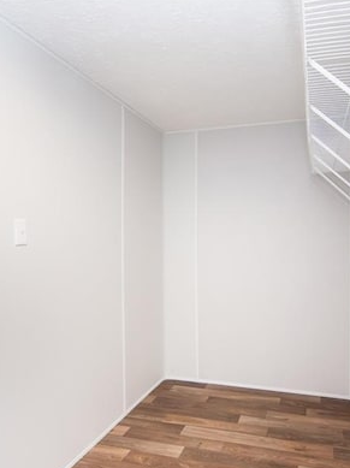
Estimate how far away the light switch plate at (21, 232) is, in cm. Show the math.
Opposite edges: (19, 218), (21, 246)
True size ≈ 13.6 cm
Size in pixels = √((21 - 19)² + (246 - 218)²) = 28 px
Focal length ≈ 380 px
Depth = focal length · true size / size in pixels = 380 · 13.6 / 28 = 184.6 cm
